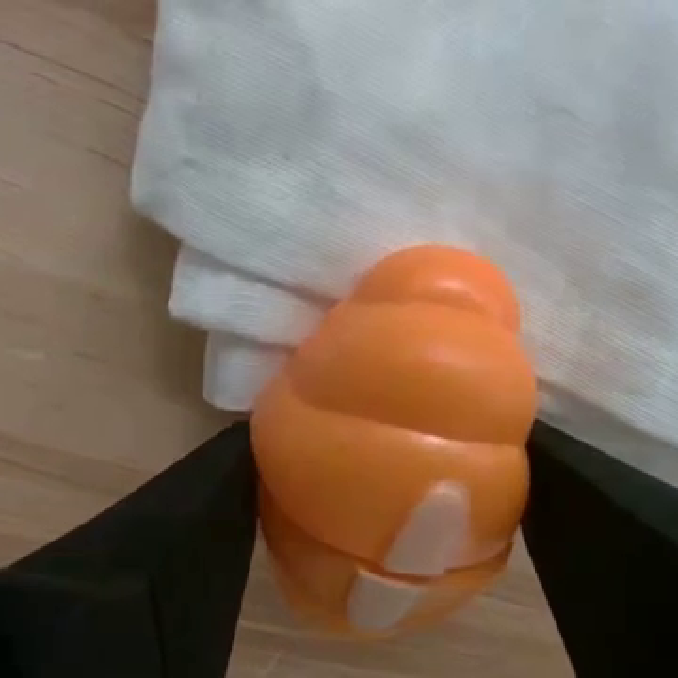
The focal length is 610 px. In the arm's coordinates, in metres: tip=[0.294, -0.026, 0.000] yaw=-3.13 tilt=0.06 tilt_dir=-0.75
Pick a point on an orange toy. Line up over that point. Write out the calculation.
Orange toy: pixel (394, 452)
Spot straight below the gripper: (395, 443)
Error right in the image ≈ -0.001 m
Error up in the image ≈ 0.013 m
Image right, in the arm's axes = (cos(yaw), sin(yaw)) = (cos(-3.13), sin(-3.13)) = (-1.000, -0.012)
Image up, in the arm's axes = (-sin(yaw), cos(yaw)) = (0.012, -1.000)
Move = error right * image right + error up * image up = -0.001 * (-1.000, -0.012) + 0.013 * (0.012, -1.000) = (0.001, -0.013) m
New position = tip + move = (0.294, -0.026) + (0.001, -0.013) = (0.295, -0.039) m
Distance to move = sqrt(0.001^2 + (-0.013)^2) = 0.013 m
Lined up to begin with (within 0.02 m)? 0.013 < 0.02, so yes
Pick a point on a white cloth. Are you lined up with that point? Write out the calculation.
White cloth: pixel (571, 208)
Spot straight below the gripper: (395, 443)
Error right in the image ≈ 0.027 m
Error up in the image ≈ 0.042 m
Image right, in the arm's axes = (cos(yaw), sin(yaw)) = (cos(-3.13), sin(-3.13)) = (-1.000, -0.012)
Image up, in the arm's axes = (-sin(yaw), cos(yaw)) = (0.012, -1.000)
Move = error right * image right + error up * image up = 0.027 * (-1.000, -0.012) + 0.042 * (0.012, -1.000) = (-0.026, -0.042) m
New position = tip + move = (0.294, -0.026) + (-0.026, -0.042) = (0.268, -0.068) m
Distance to move = sqrt((-0.026)^2 + (-0.042)^2) = 0.049 m
Lined up (within 0.02 m)? 0.049 >= 0.02, so no
